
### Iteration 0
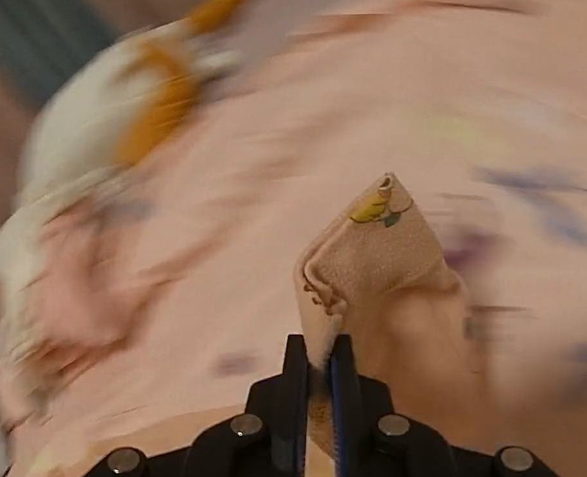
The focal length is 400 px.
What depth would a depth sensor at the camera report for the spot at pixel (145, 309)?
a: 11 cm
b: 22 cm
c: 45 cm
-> c
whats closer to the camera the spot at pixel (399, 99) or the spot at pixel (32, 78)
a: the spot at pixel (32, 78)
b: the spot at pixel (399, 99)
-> b

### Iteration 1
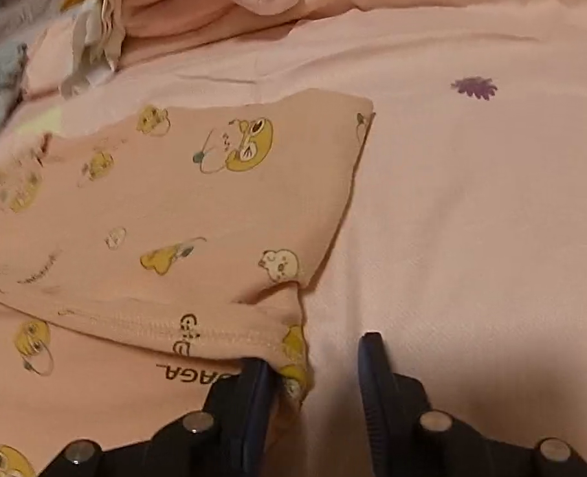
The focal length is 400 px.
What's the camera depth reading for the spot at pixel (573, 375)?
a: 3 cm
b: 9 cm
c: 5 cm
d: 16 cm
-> b
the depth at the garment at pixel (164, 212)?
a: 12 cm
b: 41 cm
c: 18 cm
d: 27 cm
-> c

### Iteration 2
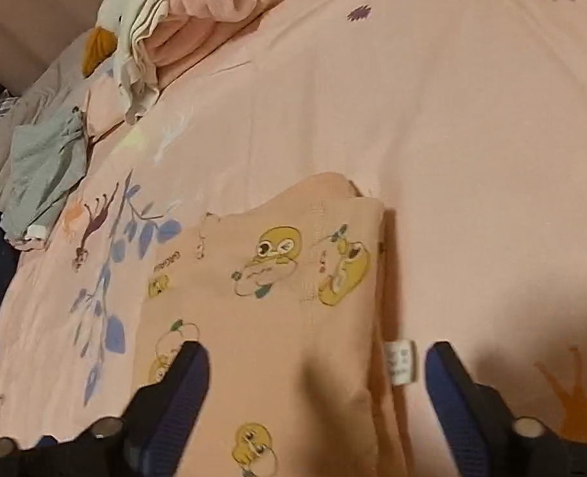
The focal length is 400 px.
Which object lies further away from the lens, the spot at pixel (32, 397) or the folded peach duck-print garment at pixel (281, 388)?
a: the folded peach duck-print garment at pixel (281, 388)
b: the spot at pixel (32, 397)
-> b
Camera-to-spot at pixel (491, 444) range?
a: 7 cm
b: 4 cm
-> a
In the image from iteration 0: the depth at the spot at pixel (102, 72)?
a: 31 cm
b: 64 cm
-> b
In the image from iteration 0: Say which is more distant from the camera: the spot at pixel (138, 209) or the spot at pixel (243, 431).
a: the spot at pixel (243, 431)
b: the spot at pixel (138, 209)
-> b
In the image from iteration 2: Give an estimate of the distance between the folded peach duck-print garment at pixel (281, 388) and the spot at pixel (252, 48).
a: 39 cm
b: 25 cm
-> a
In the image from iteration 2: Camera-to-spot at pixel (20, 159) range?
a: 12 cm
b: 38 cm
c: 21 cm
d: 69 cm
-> d
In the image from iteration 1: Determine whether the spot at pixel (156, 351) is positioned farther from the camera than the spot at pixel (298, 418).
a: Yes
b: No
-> a
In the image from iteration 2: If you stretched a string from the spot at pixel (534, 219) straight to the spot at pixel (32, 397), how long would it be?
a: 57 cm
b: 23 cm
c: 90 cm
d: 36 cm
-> a
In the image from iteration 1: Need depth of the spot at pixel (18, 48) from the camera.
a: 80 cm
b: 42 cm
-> b
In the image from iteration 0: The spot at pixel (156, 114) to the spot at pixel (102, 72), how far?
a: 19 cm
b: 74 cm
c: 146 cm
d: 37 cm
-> a
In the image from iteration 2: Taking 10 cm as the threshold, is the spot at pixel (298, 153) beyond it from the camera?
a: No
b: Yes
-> b
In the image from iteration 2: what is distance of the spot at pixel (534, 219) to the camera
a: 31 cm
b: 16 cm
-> b
